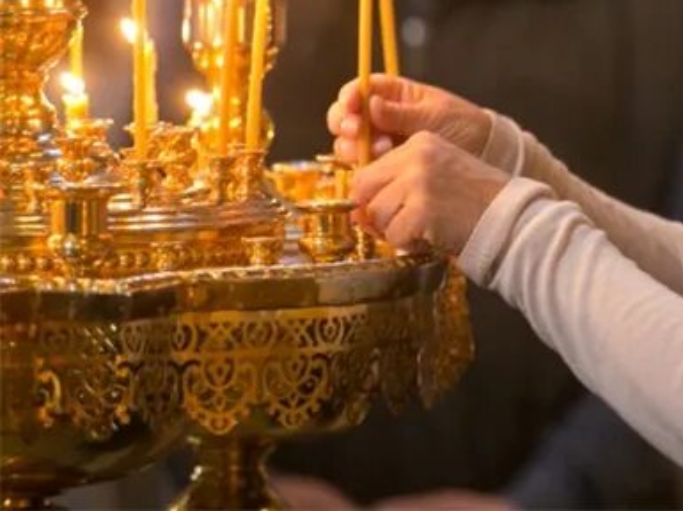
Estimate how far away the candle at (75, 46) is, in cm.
438.4
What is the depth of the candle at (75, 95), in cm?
420.3
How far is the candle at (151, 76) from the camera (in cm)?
413.8
